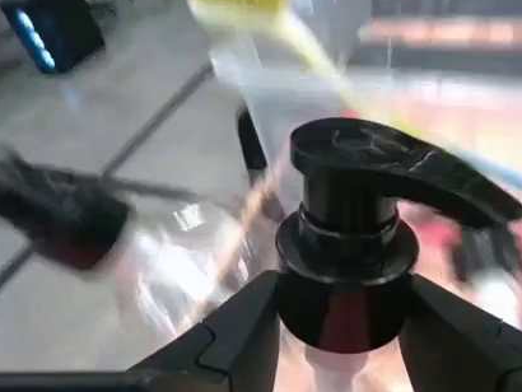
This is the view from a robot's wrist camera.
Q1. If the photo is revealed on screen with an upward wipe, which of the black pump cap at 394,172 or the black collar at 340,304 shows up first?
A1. The black collar

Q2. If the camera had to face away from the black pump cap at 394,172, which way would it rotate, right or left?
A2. Left

